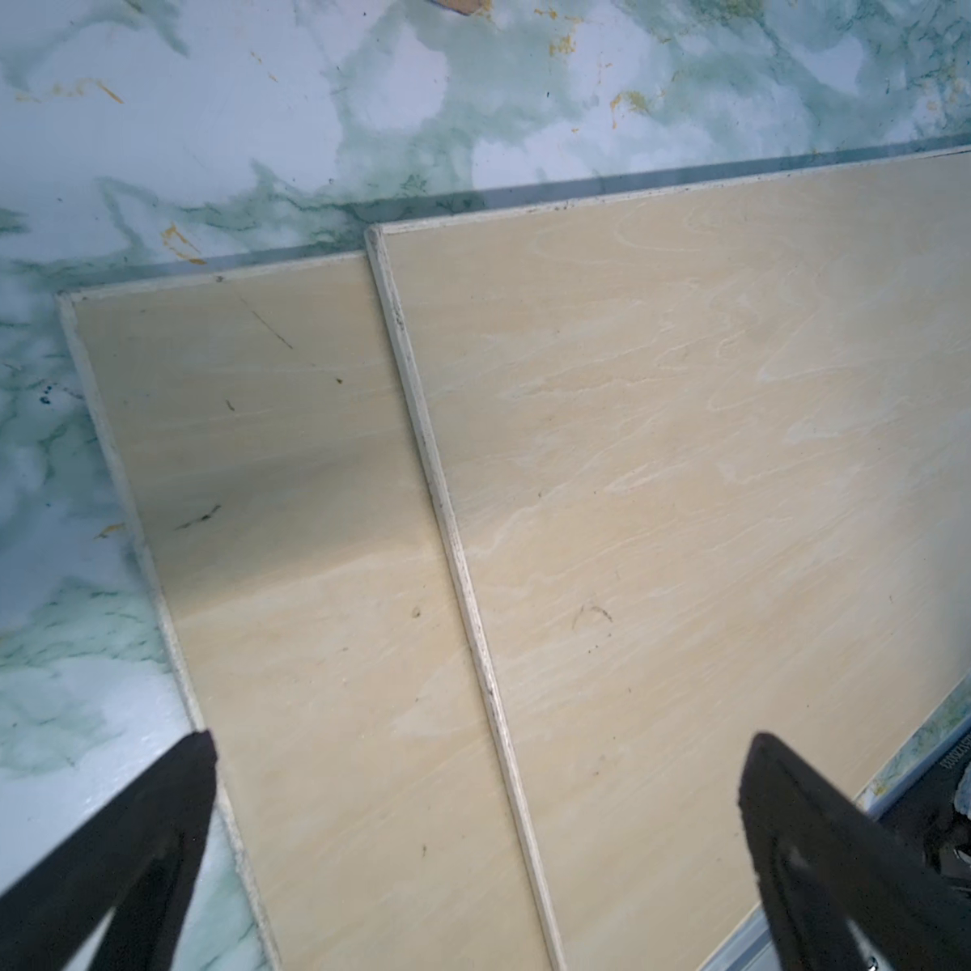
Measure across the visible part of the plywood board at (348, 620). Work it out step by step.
Real size ~ 8.1 cm
Edge pixels: (185, 664), (451, 594)
Size in the image = sqrt((451 - 185)**2 + (664 - 594)**2) = 275 px
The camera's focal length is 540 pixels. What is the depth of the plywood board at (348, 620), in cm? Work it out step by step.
Distance from the camera = focal length * real size / size in the image = 540 * 8.1 / 275 = 15.9 cm
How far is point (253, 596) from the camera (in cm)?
15.6
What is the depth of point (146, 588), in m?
0.14
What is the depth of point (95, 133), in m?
0.14
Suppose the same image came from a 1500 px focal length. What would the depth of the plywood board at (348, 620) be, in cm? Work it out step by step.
Distance from the camera = focal length * real size / size in the image = 1500 * 8.1 / 275 = 44.2 cm
